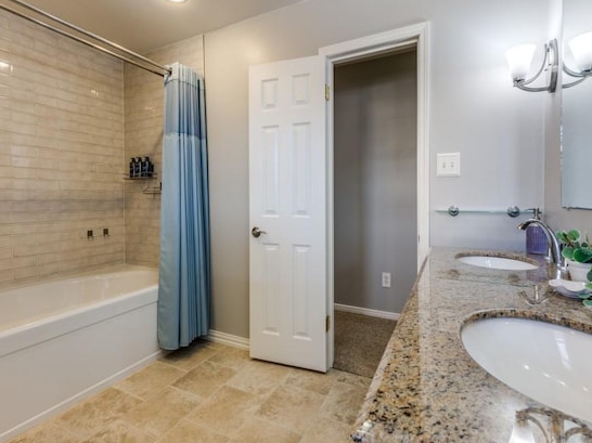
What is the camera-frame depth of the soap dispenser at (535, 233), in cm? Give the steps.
Edge pixels: (536, 208), (537, 255)
Actual size parallel to the image plane ~ 22.2 cm
Size in the image = sqrt((537 - 536)**2 + (255 - 208)**2) = 47 px
Focal length ~ 300 px
Distance from the camera = focal length * actual size / size in the image = 300 * 22.2 / 47 = 141.7 cm
